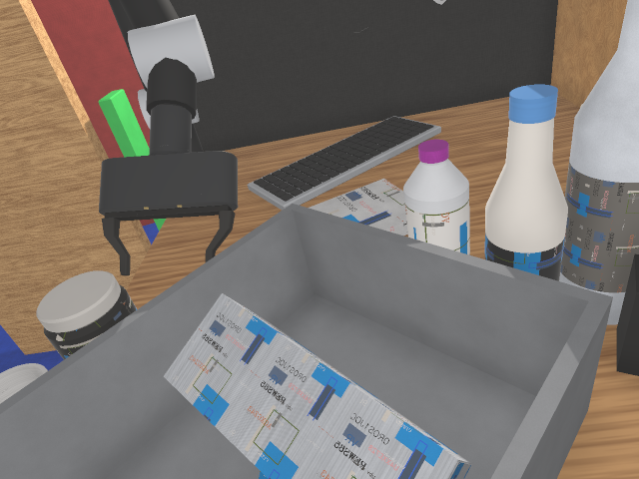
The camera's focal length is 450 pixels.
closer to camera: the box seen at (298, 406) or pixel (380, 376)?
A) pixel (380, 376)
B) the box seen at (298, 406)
B) the box seen at (298, 406)
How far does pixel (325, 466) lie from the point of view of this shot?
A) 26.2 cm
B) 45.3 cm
A) 26.2 cm
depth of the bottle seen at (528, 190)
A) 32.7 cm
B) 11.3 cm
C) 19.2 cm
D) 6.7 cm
A) 32.7 cm
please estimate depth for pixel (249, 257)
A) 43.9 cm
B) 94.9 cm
A) 43.9 cm
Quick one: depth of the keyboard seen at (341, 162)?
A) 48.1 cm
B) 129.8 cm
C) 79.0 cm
C) 79.0 cm
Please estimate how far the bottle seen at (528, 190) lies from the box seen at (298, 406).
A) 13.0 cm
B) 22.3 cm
B) 22.3 cm
